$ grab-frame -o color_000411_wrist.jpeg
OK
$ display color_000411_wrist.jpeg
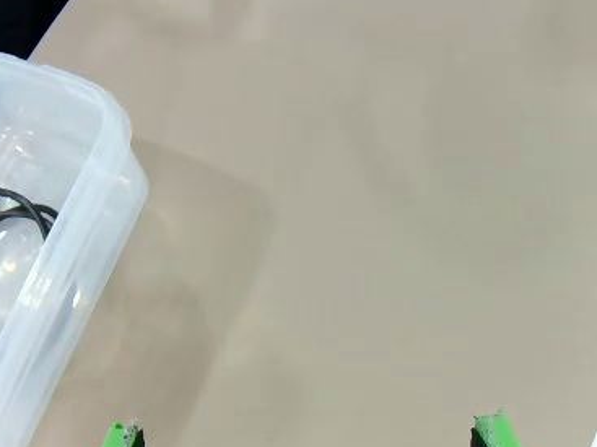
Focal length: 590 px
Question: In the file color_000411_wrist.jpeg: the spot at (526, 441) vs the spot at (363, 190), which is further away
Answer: The spot at (363, 190) is the more distant one.

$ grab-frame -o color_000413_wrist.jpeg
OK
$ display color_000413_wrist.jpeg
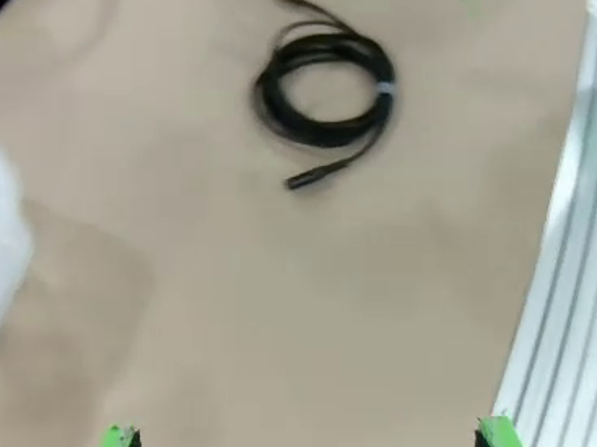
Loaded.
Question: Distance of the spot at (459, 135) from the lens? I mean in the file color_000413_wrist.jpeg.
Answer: 0.524 m from the camera.

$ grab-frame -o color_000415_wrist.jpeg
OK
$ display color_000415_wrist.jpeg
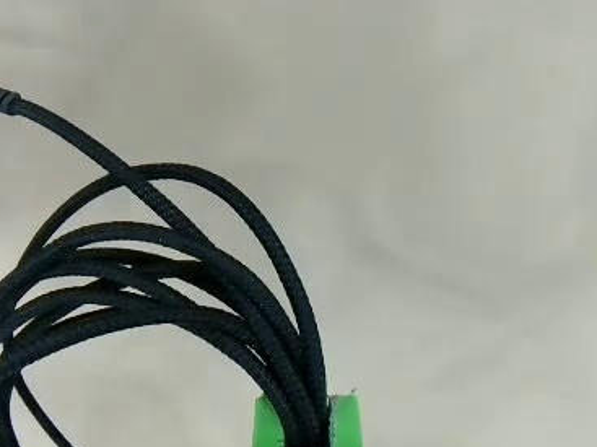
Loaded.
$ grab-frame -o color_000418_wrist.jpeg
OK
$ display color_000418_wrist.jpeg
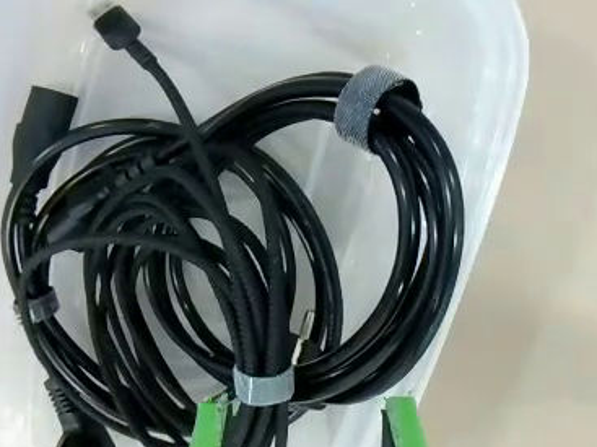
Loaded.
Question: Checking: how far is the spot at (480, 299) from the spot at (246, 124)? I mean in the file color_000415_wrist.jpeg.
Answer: About 0.152 m apart.

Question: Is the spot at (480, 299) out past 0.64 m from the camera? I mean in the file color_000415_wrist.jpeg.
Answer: Nope.

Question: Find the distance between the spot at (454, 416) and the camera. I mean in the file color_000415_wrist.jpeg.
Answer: 0.324 m, roughly.

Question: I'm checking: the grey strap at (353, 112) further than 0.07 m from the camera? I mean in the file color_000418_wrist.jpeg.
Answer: Yep.

